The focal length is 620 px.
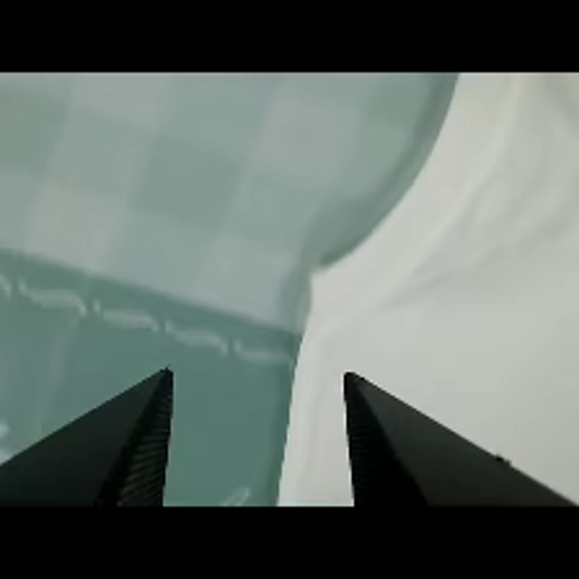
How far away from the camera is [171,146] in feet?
0.907

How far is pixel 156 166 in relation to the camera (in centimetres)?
27.9

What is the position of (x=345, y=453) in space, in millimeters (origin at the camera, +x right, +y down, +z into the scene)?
(41, 85, 342)

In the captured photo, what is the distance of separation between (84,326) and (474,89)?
21.2cm

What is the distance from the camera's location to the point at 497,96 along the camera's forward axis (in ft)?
0.902

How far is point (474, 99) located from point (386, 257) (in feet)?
0.263

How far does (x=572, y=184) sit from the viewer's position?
0.953 feet

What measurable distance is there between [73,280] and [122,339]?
38 millimetres

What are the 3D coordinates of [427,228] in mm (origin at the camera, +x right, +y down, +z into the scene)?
(75, -34, 295)

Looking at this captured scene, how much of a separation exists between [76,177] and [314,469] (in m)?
0.198

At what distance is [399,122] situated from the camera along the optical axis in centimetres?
27.7

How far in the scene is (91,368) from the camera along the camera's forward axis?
314 mm

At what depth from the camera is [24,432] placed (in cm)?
32.7

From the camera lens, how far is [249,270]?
29.9 centimetres

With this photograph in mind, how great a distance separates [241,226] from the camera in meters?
0.291

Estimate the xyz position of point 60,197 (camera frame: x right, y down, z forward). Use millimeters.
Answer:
(-95, -46, 282)

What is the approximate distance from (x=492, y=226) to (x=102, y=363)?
7.99 inches

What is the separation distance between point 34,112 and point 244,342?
0.143 meters
